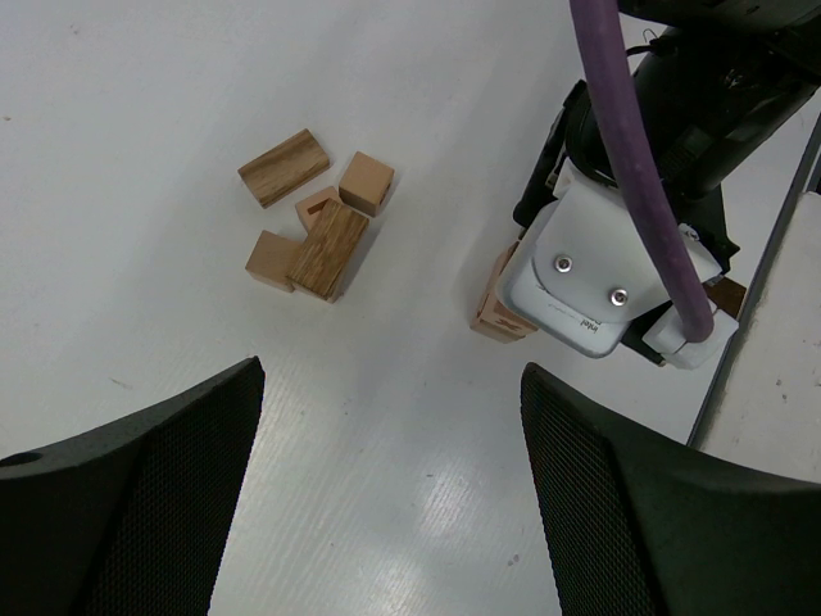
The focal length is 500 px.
Which wording, farther from or closer to, turns 'the loose wood blocks @ (311, 217) is ___ the lens than the white housing @ (577, 289)' into an incorrect statement? -> closer to
Should someone push the white housing @ (577, 289) leftward, as the camera sees it, to bring it within the gripper's reach? -> yes
If a second camera were placed far out along the first camera's view direction, facing back at it, which object would it see as closer, the white housing @ (577, 289) or the loose wood blocks @ (311, 217)? -> the loose wood blocks
Scanning the image like a line of Arabic text, which would you come to first, the loose wood blocks @ (311, 217) or the white housing @ (577, 289)? -> the white housing
